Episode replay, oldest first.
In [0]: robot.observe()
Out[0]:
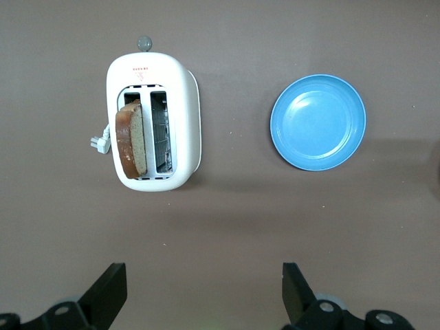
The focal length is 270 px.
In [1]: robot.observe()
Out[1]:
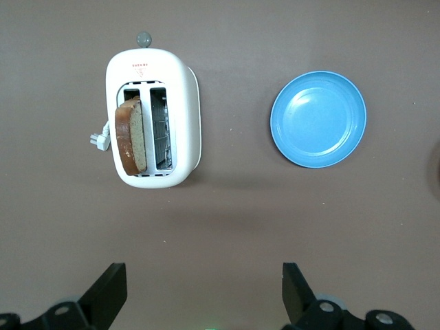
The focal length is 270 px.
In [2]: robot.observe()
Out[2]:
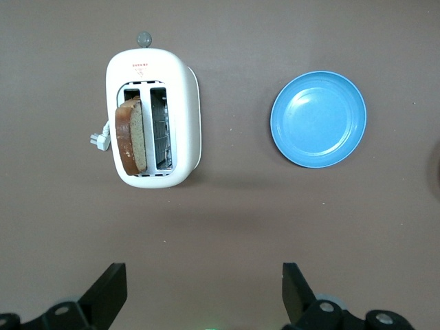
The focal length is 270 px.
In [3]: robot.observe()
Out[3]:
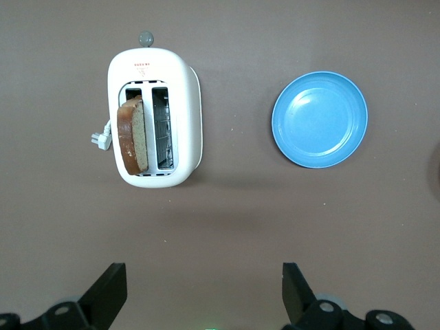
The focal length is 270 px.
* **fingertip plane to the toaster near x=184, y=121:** 26.6 centimeters
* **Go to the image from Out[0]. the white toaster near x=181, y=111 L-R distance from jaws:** 5.5 centimeters to the left
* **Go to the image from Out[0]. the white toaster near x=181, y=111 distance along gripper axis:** 26.6 centimeters
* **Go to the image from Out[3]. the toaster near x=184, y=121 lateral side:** left
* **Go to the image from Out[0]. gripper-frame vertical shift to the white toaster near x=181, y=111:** 12.9 centimeters up
